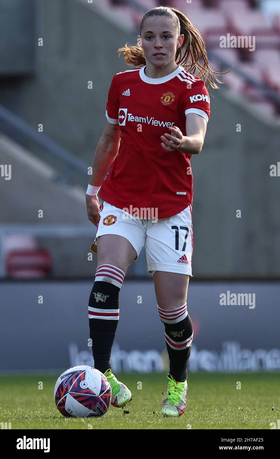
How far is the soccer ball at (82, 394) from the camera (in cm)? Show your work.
Edges: (53, 391), (111, 391)
Actual span ~ 26.5 cm
Apparent span = 111 - 53 = 58 px
Focal length ~ 680 px
Distance = focal length * actual span / apparent span = 680 * 26.5 / 58 = 310.7 cm
